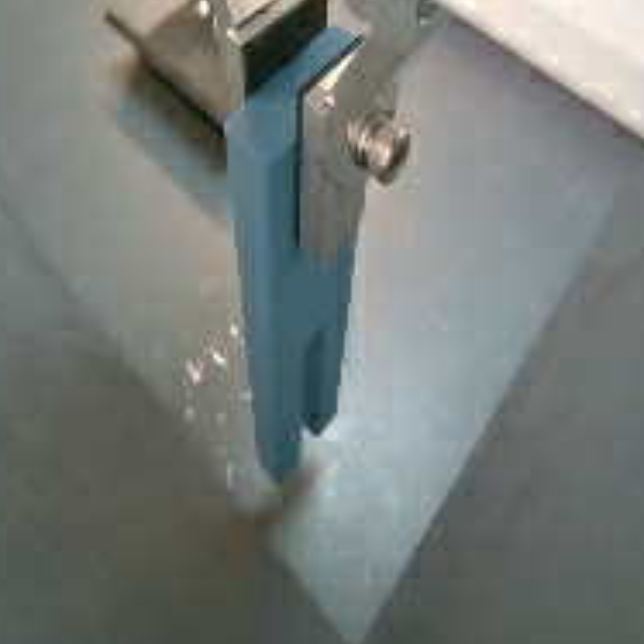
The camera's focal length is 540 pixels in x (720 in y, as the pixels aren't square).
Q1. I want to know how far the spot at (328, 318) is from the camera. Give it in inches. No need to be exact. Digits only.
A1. 8

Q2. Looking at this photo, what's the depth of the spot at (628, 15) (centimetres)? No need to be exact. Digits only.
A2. 6

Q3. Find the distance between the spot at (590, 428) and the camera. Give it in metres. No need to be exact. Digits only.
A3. 0.26

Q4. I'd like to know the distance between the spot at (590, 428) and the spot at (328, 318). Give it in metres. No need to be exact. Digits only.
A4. 0.14

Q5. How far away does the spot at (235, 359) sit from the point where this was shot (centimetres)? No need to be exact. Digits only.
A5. 31

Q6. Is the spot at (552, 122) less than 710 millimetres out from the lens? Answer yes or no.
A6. yes

